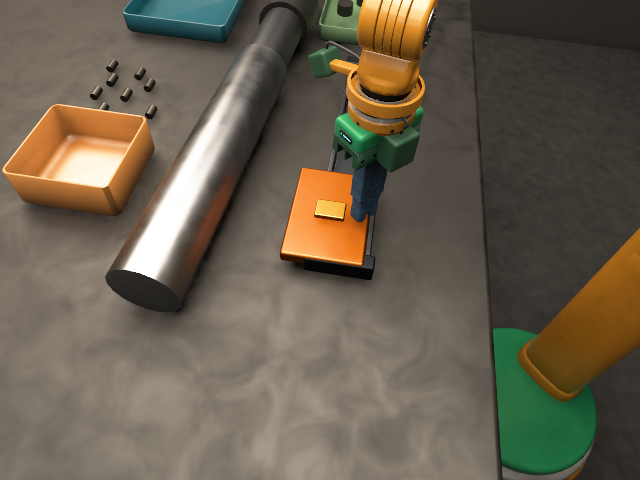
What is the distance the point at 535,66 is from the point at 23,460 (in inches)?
99.63

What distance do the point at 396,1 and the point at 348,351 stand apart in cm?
32.9

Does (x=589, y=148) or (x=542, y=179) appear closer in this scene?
(x=542, y=179)

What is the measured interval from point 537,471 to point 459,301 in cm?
74.4

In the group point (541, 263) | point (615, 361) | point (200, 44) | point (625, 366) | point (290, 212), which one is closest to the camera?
point (290, 212)

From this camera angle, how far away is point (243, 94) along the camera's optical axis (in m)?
0.623

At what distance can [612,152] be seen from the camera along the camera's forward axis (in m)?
1.979

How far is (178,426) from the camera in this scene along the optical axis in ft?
1.473

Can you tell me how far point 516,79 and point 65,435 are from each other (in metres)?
2.347

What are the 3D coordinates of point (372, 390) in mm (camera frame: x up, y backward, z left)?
(-150, -478, -52)

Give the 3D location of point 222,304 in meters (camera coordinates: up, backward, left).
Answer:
(-0.071, -0.527, 0.107)

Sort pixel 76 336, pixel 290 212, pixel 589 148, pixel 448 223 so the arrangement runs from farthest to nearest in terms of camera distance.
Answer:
pixel 589 148 > pixel 448 223 > pixel 290 212 > pixel 76 336

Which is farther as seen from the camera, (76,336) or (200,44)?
(200,44)

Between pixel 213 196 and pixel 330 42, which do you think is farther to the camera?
pixel 213 196

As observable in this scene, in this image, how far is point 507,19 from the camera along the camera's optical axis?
2425mm

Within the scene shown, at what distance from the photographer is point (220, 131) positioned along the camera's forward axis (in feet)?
1.896

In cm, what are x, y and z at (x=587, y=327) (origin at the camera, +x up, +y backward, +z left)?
(-17.5, -95.9, -53.6)

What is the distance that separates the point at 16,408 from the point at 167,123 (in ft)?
1.366

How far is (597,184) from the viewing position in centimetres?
186.4

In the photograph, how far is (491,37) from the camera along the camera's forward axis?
8.078 feet

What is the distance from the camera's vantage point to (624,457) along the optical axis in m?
1.265

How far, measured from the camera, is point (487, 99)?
7.062 ft

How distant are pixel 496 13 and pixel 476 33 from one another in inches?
4.96
